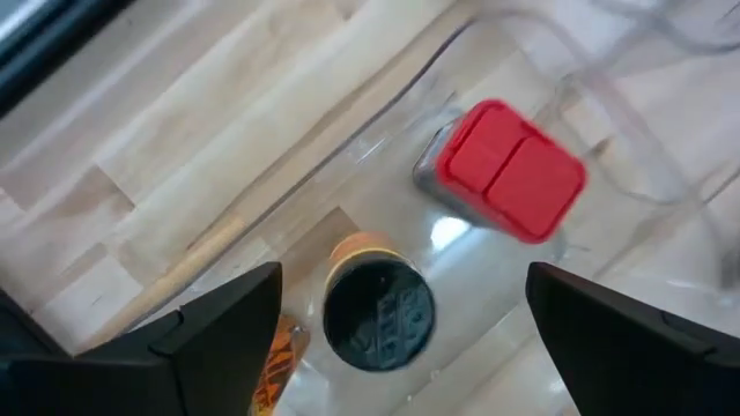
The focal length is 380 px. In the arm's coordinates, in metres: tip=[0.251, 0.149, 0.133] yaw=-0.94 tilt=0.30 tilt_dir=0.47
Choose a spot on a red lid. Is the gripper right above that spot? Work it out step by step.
Red lid: pixel (504, 166)
Going straight down, the gripper lands at: (395, 256)
Offset right in the image: about 0.054 m
Offset up in the image: about 0.036 m
Image right, in the arm's axes = (cos(yaw), sin(yaw)) = (cos(-0.94), sin(-0.94)) = (0.590, -0.808)
Image up, in the arm's axes = (-sin(yaw), cos(yaw)) = (0.808, 0.590)
Move = offset right * image right + offset up * image up = 0.054 * (0.590, -0.808) + 0.036 * (0.808, 0.590) = (0.061, -0.022) m
Target = tip + move = (0.251, 0.149) + (0.061, -0.022) = (0.312, 0.127) m
Distance to move = sqrt(0.061^2 + (-0.022)^2) = 0.065 m
Lined up (within 0.02 m)? 0.065 >= 0.02, so no
